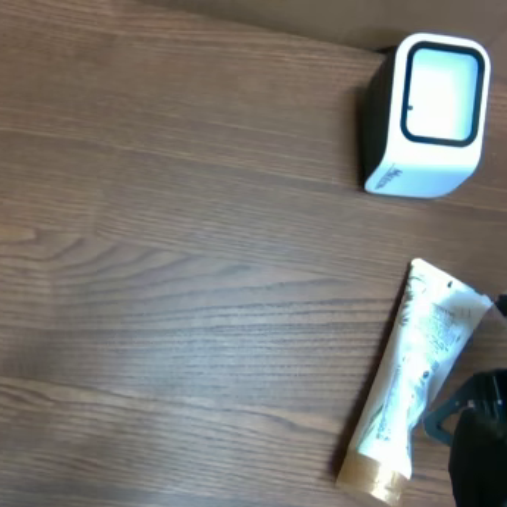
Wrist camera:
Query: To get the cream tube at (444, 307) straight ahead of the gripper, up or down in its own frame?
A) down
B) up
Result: A)
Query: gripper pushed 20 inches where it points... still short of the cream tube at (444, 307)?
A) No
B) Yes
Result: A)
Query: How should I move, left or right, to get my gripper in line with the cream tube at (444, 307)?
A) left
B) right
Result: B)
